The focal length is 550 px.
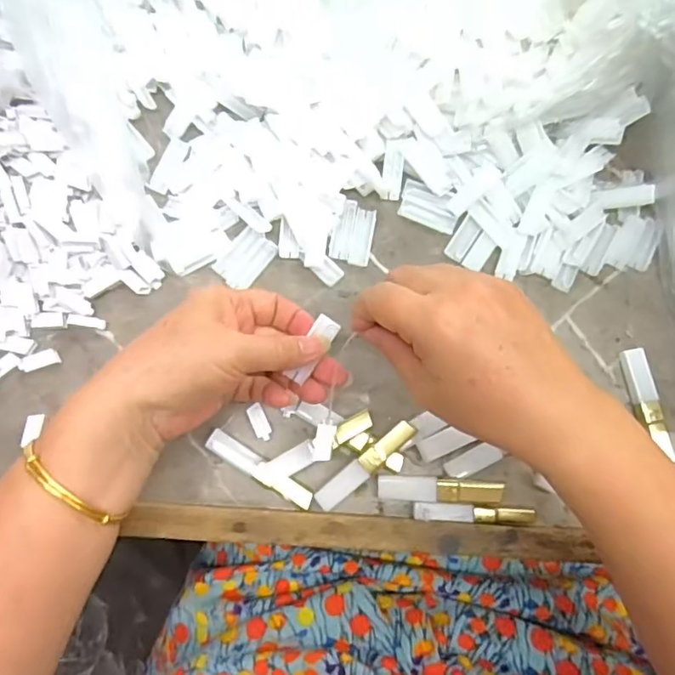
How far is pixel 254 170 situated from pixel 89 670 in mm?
462

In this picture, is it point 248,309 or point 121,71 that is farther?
point 121,71

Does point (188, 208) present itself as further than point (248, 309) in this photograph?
Yes

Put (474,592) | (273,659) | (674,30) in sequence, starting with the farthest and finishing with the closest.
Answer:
(474,592), (273,659), (674,30)

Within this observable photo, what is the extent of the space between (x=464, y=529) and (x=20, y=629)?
231mm

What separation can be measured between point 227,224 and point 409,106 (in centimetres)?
14.9

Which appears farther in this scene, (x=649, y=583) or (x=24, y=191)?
(x=24, y=191)

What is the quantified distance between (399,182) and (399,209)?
0.02m

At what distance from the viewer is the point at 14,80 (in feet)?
1.14

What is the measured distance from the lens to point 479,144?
1.283 ft

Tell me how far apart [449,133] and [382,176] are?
0.175 ft

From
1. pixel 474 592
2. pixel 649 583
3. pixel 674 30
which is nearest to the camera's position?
pixel 649 583

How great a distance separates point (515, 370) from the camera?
24.3 cm

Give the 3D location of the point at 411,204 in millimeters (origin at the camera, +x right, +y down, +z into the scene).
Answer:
(52, -95, 395)

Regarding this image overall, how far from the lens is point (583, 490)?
24.1 cm

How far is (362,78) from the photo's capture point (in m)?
0.37

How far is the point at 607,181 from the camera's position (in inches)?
15.89

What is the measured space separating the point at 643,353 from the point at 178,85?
1.222ft

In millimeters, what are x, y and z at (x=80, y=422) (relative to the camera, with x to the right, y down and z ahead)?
(-119, 40, 256)

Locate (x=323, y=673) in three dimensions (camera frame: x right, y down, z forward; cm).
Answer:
(-0.9, 20.6, 33.8)

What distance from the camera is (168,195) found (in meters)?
0.39

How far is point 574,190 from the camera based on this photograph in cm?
39.3

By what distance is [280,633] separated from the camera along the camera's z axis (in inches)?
14.84
